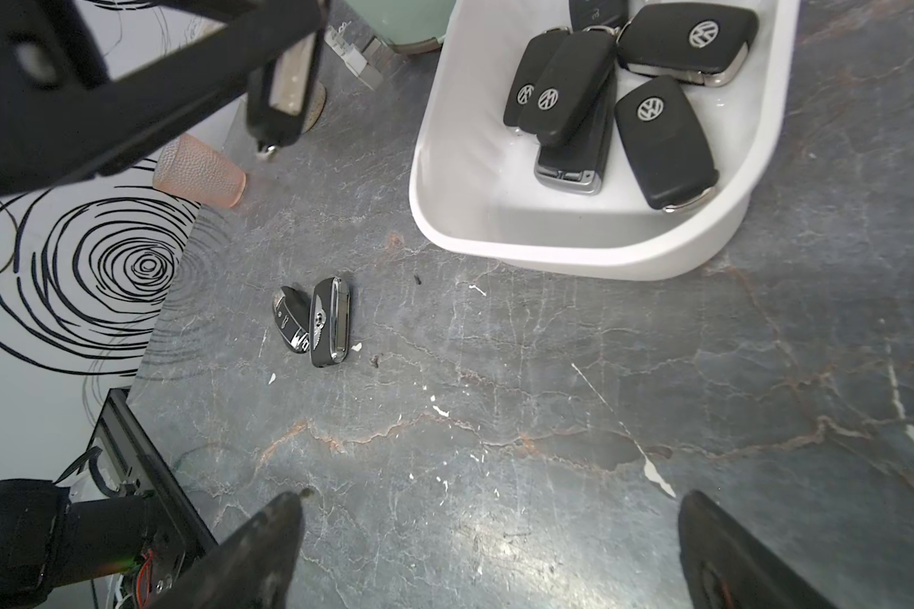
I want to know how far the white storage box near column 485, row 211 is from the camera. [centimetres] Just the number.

24.2

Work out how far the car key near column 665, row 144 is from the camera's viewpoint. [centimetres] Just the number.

18.4

